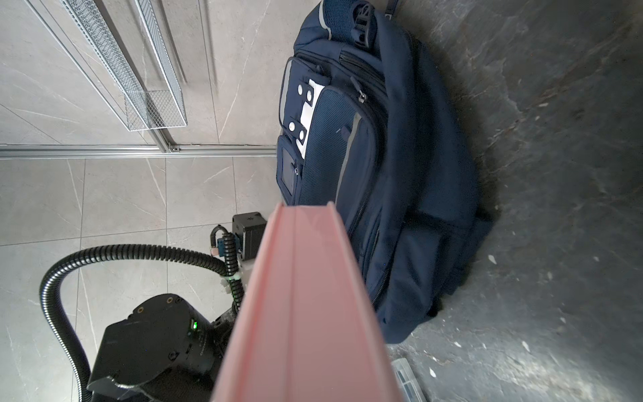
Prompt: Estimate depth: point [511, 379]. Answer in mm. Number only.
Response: 167

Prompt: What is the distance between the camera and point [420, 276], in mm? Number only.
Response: 191

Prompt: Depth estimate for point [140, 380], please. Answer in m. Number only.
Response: 0.141

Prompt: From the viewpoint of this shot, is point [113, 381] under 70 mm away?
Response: no

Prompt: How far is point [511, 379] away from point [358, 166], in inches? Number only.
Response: 7.6

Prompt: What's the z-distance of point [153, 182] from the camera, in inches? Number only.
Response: 33.6

